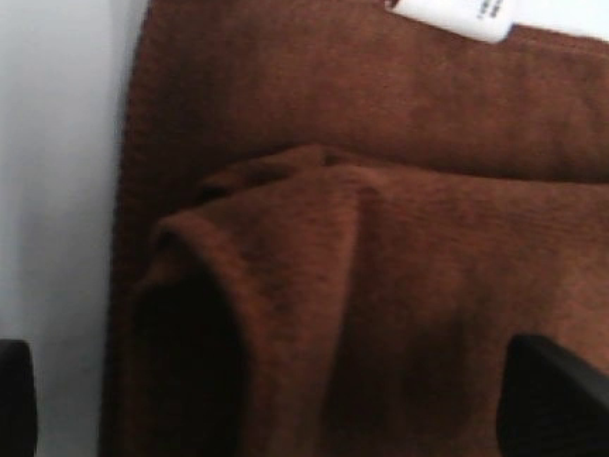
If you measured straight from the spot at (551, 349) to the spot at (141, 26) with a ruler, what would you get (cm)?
I get 9.8 centimeters.
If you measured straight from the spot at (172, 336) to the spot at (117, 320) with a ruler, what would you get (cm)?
I get 1.6 centimeters.
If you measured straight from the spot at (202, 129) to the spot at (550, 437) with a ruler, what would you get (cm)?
I get 8.6 centimeters.
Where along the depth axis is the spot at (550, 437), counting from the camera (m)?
Its depth is about 0.107 meters.
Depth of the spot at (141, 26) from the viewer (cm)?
I'd say 14.0 centimeters.
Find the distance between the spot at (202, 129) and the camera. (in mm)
144 millimeters from the camera.
